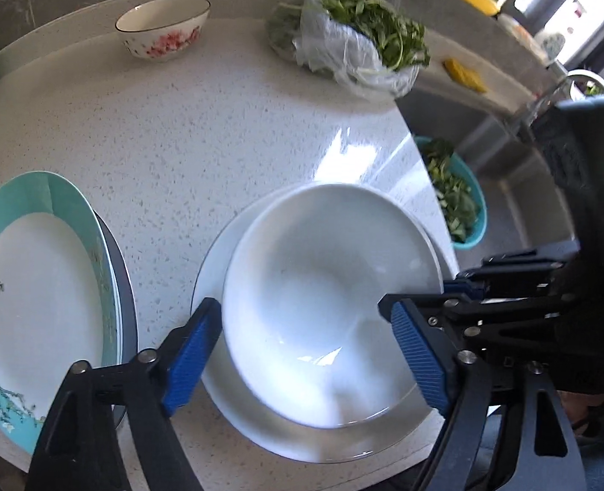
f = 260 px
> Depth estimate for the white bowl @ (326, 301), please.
About 167 mm.
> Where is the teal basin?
The teal basin is in the sink.
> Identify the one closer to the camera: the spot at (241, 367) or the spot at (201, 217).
The spot at (241, 367) is nearer the lens.
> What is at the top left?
It is a small white bowl with a red floral pattern.
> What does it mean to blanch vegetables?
Boil briefly, then cool quickly
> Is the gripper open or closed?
The gripper is open.
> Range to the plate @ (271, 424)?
Around 112 mm.
